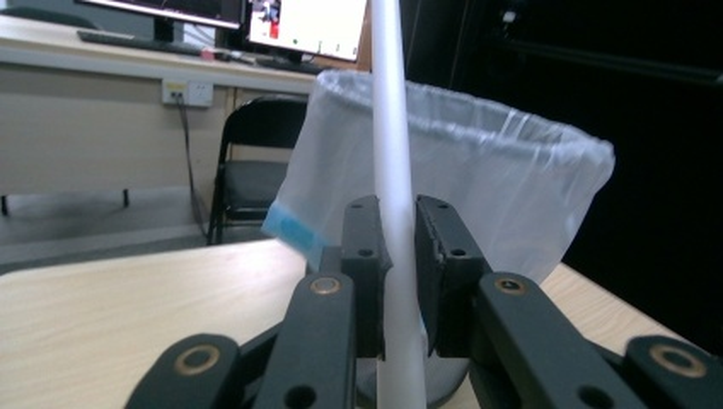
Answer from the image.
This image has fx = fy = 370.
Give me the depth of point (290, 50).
182.7 cm
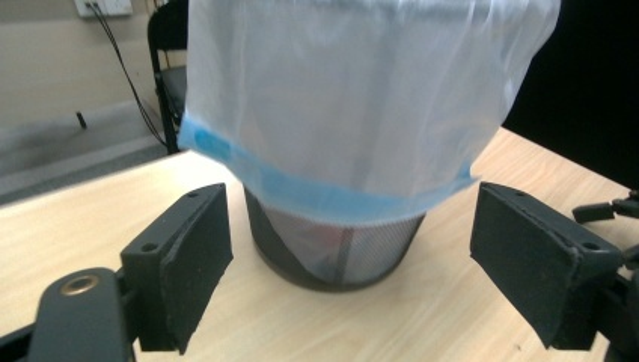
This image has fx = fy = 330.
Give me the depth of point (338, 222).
21.9 cm
